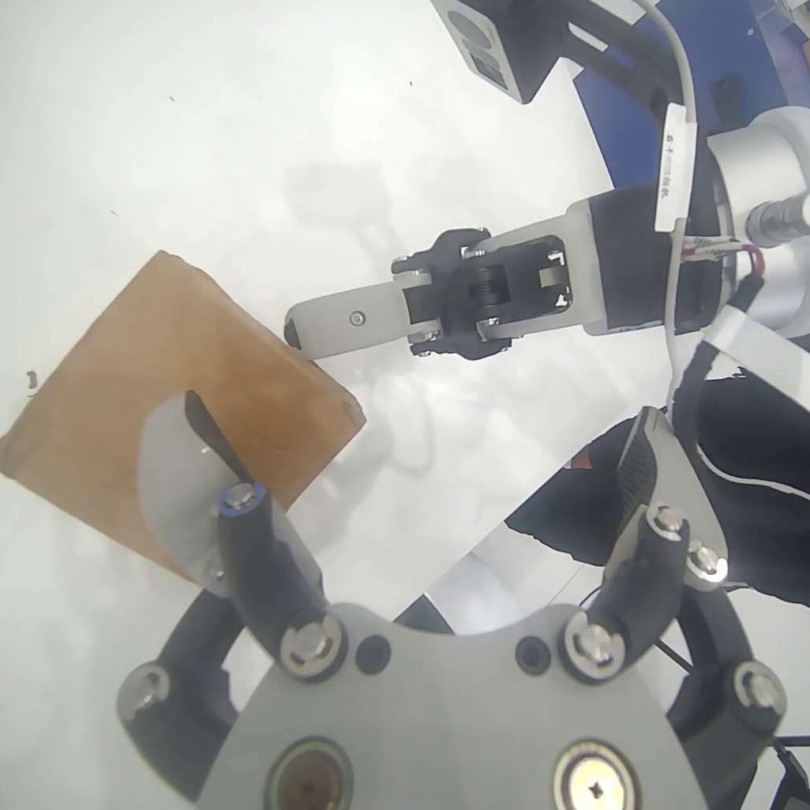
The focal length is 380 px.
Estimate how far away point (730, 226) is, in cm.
11.1
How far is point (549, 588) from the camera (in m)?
1.20
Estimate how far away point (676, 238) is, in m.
0.12
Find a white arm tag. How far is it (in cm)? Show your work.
Pixel: (751, 345)
Opposite edges: (770, 385), (797, 346)
Size in pixels = sqrt((797 - 770)^2 + (385 - 346)^2) = 47 px
True size: about 1.1 cm
Depth = focal length * true size / size in pixels = 380 * 1.1 / 47 = 8.9 cm
